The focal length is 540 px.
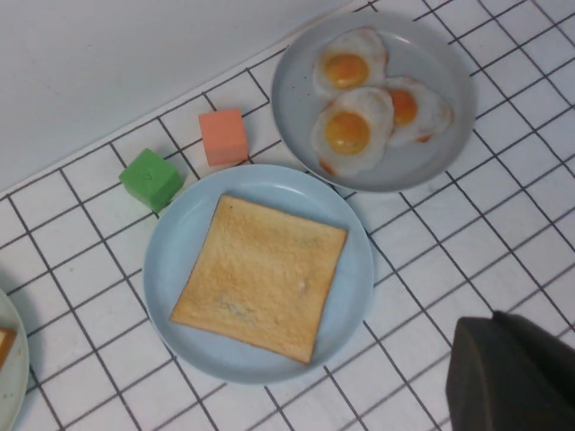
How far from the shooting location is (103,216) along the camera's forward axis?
0.468 meters

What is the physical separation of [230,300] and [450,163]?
23.0 cm

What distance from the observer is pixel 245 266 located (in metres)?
0.439

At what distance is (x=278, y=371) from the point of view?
42.8 cm

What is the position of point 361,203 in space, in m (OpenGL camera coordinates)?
(0.067, 0.011, -0.490)

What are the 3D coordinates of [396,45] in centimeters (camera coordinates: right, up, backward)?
(11.0, 17.2, -55.2)

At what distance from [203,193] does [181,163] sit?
4.5 centimetres

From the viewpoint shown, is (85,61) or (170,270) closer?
(85,61)

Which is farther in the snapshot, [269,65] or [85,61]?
[269,65]

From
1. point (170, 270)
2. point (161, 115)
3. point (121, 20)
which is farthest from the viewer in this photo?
point (161, 115)

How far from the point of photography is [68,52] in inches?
15.05

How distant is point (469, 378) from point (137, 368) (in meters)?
0.371

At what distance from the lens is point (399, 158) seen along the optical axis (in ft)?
1.652

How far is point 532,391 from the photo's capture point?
3.48 inches

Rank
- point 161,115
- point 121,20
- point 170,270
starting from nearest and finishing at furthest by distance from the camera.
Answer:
point 121,20
point 170,270
point 161,115

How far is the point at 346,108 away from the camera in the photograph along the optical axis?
50.5cm

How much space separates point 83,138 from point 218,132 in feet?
0.400

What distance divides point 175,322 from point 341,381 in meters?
0.141

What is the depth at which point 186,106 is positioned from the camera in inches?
20.06

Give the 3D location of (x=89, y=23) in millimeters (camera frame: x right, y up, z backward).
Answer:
(-136, 132, -372)

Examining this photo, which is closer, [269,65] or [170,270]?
[170,270]

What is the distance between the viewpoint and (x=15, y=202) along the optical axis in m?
0.468

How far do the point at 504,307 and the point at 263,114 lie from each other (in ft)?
0.901
